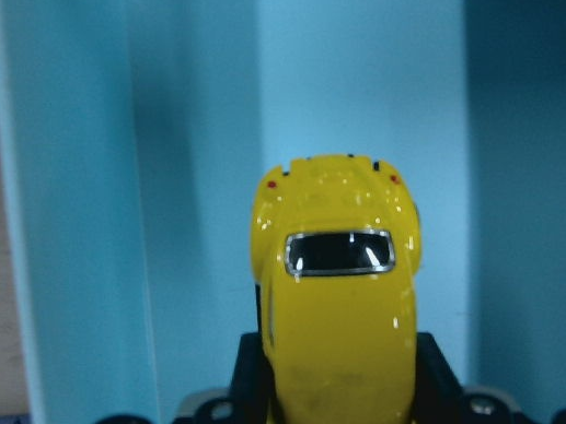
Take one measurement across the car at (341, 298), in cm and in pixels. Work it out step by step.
True size ≈ 4.2 cm
Endpoints: (258, 298), (414, 298)
Size in the image = 414 - 258 = 156 px
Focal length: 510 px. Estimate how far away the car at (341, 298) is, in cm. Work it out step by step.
Distance from the camera = focal length · true size / size in the image = 510 · 4.2 / 156 = 13.7 cm
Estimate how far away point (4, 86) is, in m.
0.14
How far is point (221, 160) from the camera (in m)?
0.24
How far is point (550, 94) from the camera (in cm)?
24.4
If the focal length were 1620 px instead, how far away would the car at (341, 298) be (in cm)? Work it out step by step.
Distance from the camera = focal length · true size / size in the image = 1620 · 4.2 / 156 = 43.6 cm
